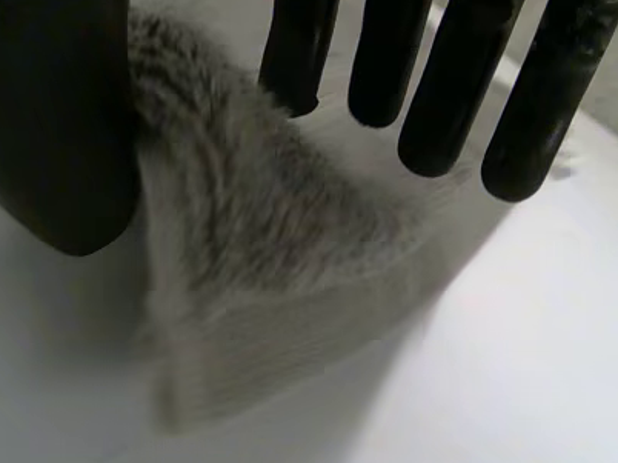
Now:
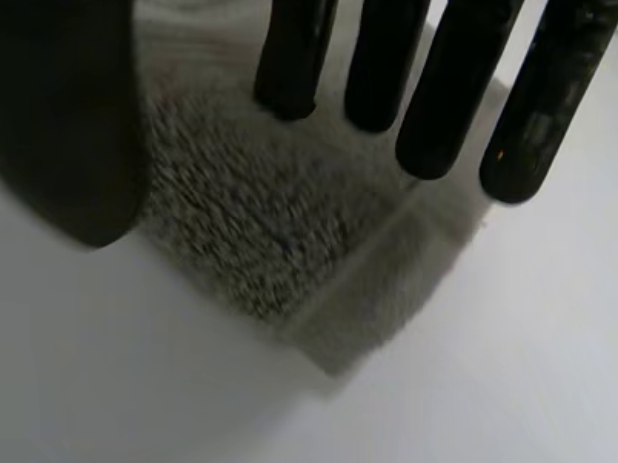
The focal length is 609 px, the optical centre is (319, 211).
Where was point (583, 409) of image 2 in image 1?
out of view
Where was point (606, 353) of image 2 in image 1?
out of view
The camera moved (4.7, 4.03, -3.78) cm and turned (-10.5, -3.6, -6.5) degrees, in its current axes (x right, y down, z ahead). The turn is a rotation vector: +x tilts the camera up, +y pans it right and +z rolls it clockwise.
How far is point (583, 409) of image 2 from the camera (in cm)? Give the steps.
Match in image 1: out of view, so can't triangulate
Estimated depth: about 20.9 cm
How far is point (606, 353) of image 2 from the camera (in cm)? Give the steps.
Match in image 1: out of view, so can't triangulate
Estimated depth: about 23.5 cm
